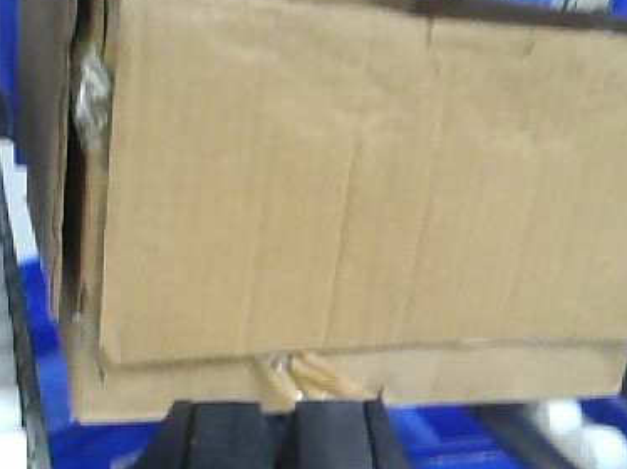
How do the point at x=569, y=441 and the point at x=334, y=181 compare, which is closer to the camera? point at x=334, y=181
Find how much deeper the point at x=513, y=335 is than the point at x=193, y=198 in this image. [millimeters] Just the number. 102
Does the point at x=480, y=402 lie beyond 1000 mm of the camera? (Y/N) N
Find the depth of the point at x=595, y=443. [millimeters] Just the number. 444
